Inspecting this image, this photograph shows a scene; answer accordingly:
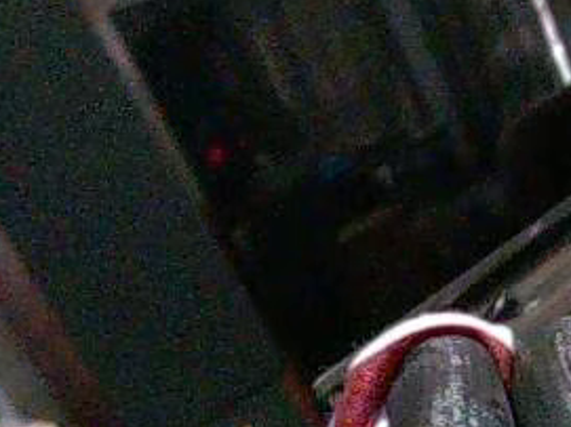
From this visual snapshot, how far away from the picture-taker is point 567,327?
0.089 metres

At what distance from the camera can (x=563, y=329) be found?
0.290 feet

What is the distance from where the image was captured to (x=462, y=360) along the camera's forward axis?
8.3cm

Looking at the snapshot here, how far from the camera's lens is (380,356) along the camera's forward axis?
9.8 centimetres

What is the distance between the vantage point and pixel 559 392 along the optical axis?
76 millimetres
